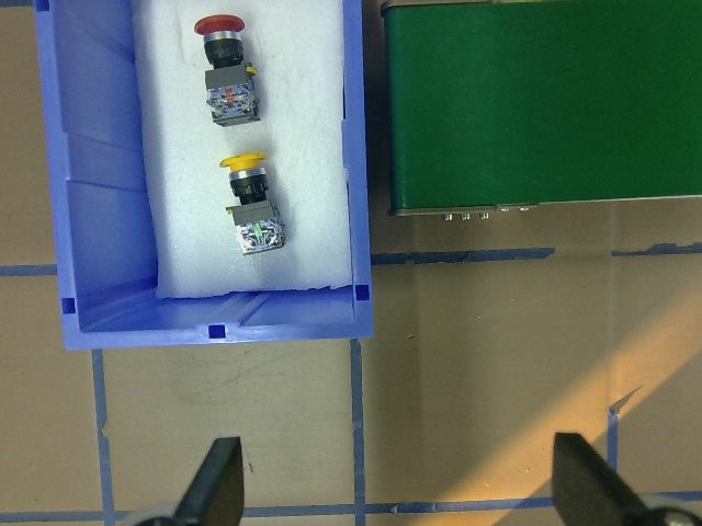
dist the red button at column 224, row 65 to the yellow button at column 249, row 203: 4 in
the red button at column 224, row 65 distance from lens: 16 in
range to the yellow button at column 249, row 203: 16 in
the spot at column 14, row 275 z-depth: 18 in
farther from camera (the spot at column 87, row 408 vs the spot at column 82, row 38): the spot at column 87, row 408
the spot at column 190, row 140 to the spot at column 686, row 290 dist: 18 in
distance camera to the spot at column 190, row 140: 17 in
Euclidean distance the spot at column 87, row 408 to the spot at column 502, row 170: 17 in
